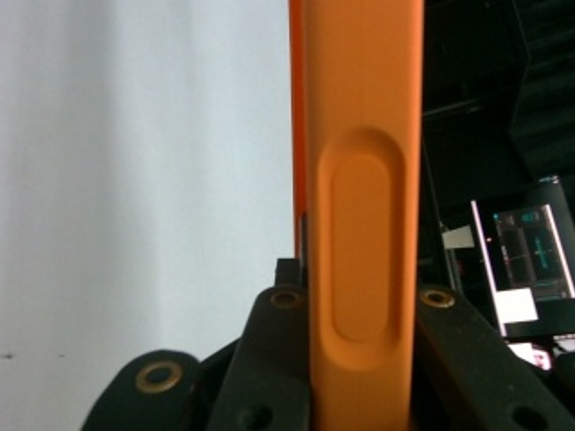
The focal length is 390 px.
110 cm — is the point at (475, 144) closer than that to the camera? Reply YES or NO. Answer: NO
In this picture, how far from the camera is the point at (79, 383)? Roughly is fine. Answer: Approximately 15 cm
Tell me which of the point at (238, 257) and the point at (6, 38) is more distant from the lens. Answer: The point at (238, 257)
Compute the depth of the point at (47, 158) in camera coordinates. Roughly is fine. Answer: Approximately 16 cm
